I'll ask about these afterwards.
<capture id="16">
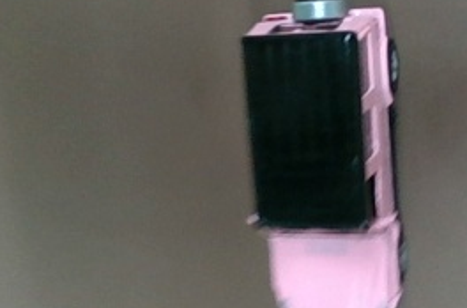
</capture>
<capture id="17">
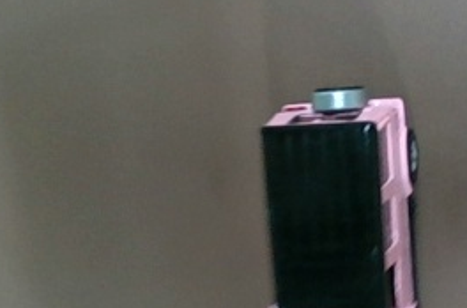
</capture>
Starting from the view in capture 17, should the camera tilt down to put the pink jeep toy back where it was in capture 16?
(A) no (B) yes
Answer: (B)
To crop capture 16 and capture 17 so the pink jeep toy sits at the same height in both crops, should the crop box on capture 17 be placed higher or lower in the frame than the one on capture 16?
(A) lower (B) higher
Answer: (A)
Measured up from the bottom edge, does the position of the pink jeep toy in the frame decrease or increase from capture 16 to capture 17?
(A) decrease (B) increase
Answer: (A)
